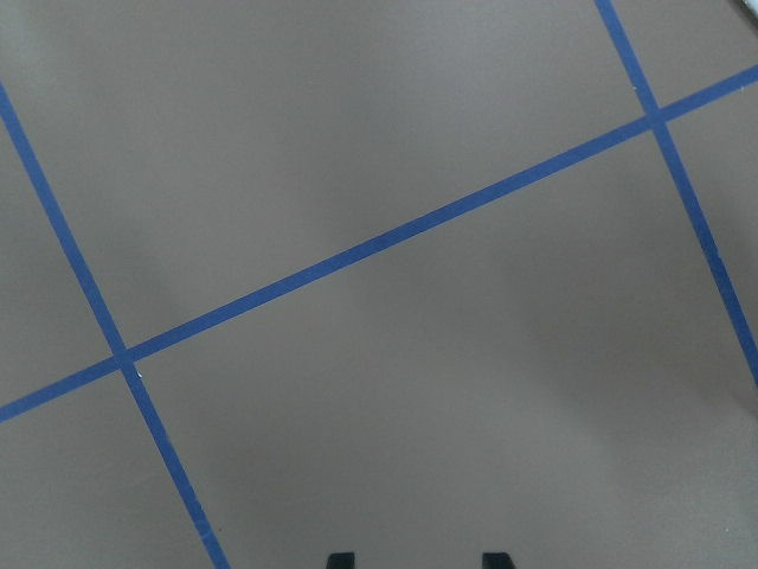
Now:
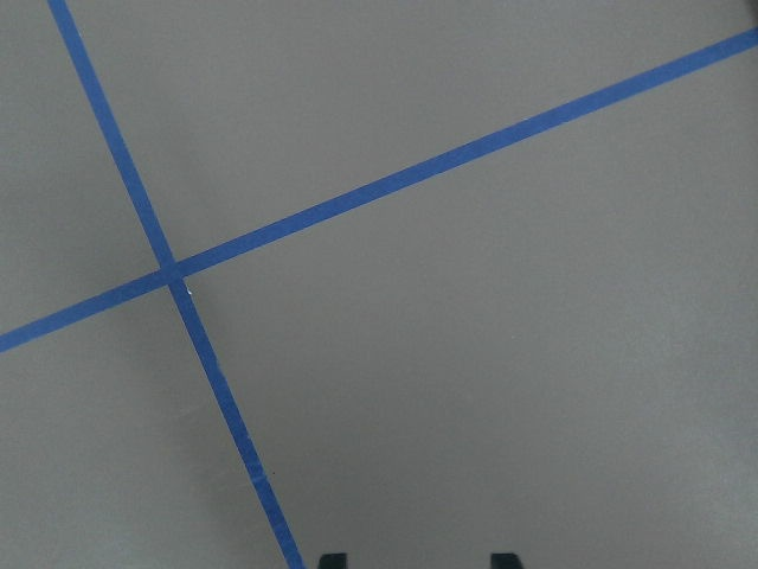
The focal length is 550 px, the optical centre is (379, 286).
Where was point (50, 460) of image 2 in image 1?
[20, 529]
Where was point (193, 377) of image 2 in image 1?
[145, 449]
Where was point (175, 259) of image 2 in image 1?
[127, 346]
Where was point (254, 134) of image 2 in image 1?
[191, 237]
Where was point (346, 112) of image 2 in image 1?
[269, 216]
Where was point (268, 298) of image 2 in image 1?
[208, 377]
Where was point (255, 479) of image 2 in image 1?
[203, 536]
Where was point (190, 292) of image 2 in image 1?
[140, 374]
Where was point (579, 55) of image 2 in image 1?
[463, 162]
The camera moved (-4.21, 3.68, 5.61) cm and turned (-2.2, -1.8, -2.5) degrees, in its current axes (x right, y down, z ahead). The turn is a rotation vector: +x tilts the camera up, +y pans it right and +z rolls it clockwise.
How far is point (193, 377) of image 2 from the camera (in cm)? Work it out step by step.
Same point in image 1: (145, 449)
Lens distortion: small
Without the rotation = (145, 449) rotated by (2.2, 1.8, 2.5) degrees = (161, 415)
Parallax in y = 415 − 377 = 38 px
Pixels from centre = 415 − 286 = 129 px
Depth = (focal length × move down − pixels from centre × move ahead) / parallax = (550 × 3.68 − 129 × 5.61) / 38 = (2024 − 723.69) / 38 = 1300.31 / 38 = 34.2 cm
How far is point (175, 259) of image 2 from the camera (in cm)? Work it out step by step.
Same point in image 1: (127, 346)
Lens distortion: small
Without the rotation = (127, 346) rotated by (2.2, 1.8, 2.5) degrees = (146, 314)
Parallax in y = 314 − 259 = 55 px
Pixels from centre = 314 − 286 = 28 px
Depth = (focal length × move down − pixels from centre × move ahead) / parallax = (550 × 3.68 − 28 × 5.61) / 55 = (2024 − 157.08) / 55 = 1866.92 / 55 = 33.9 cm
